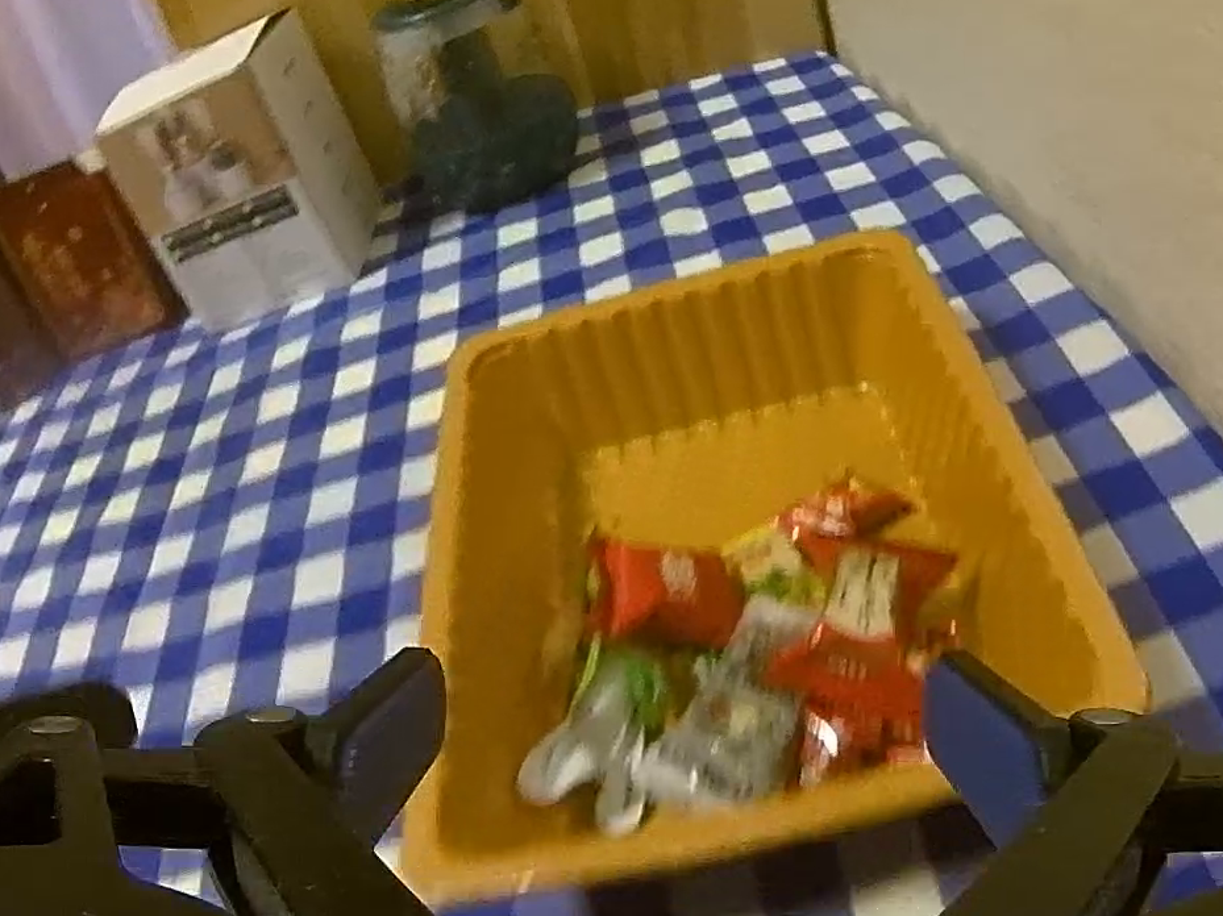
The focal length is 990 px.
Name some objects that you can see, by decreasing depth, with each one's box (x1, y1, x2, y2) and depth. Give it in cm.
1. white cardboard box: [97, 9, 382, 330]; 60.1 cm
2. yellow plastic basket: [402, 233, 1148, 900]; 46.0 cm
3. red snack packet: [778, 474, 912, 547]; 37.7 cm
4. red snack packet: [588, 537, 744, 650]; 34.2 cm
5. red snack packet: [821, 542, 957, 665]; 30.8 cm
6. red snack packet: [762, 623, 922, 728]; 30.1 cm
7. red snack packet: [799, 705, 925, 787]; 29.7 cm

